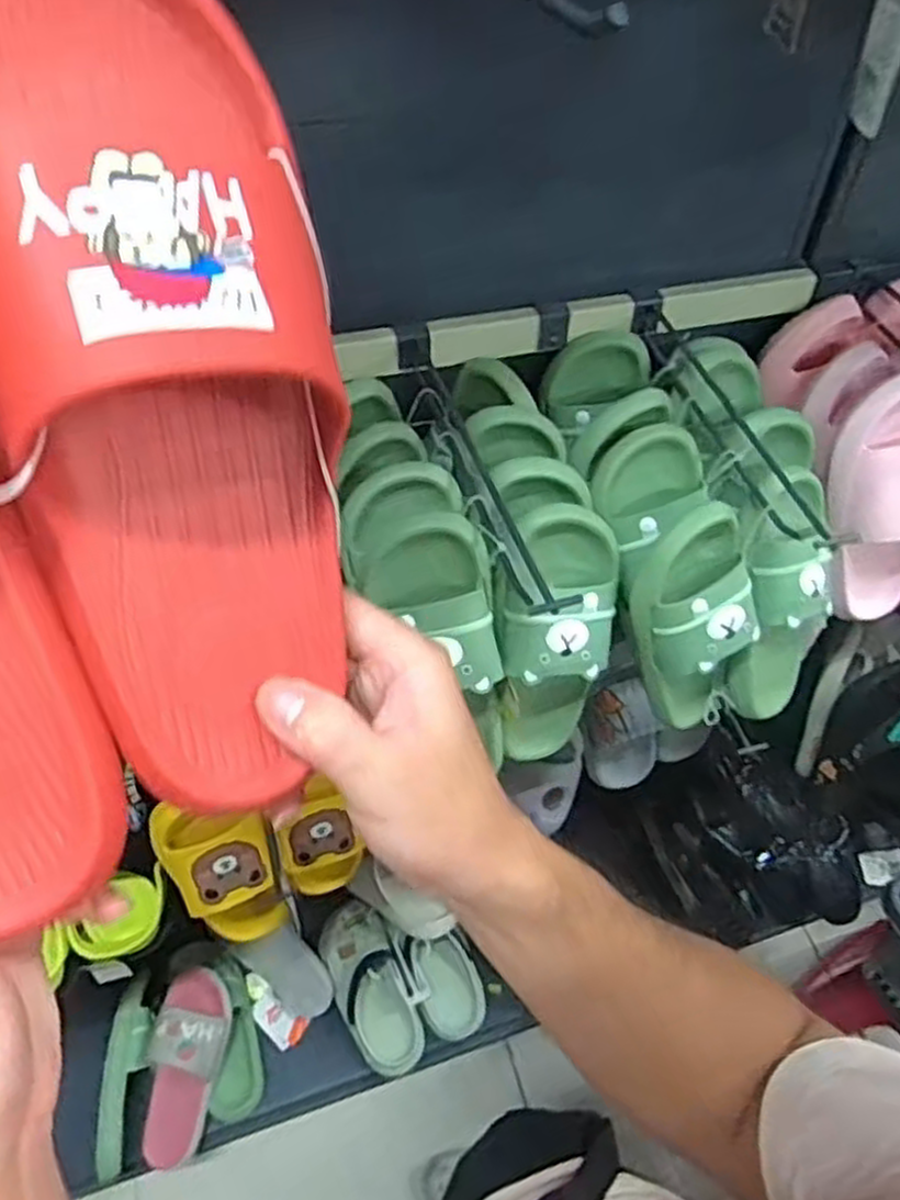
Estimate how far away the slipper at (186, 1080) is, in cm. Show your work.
Opposite edges: (206, 967), (155, 1171)
Actual size parallel to the image plane ~ 30.6 cm
Size in the image = sqrt((206 - 155)**2 + (1171 - 967)**2) = 210 px
Focal length ~ 840 px
Depth = focal length * actual size / size in the image = 840 * 30.6 / 210 = 122.4 cm
